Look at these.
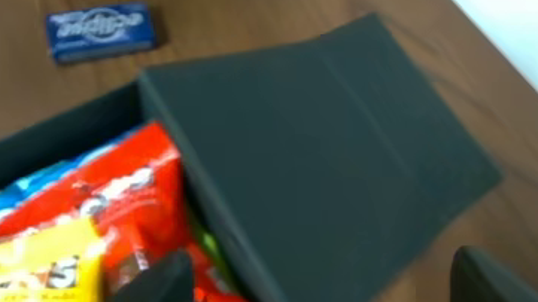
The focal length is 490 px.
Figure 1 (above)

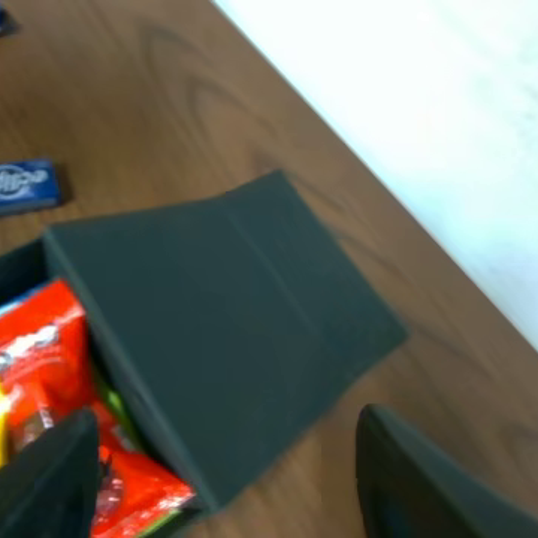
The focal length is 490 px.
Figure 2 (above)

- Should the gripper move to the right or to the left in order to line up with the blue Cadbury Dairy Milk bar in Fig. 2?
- left
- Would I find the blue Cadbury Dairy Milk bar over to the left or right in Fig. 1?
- left
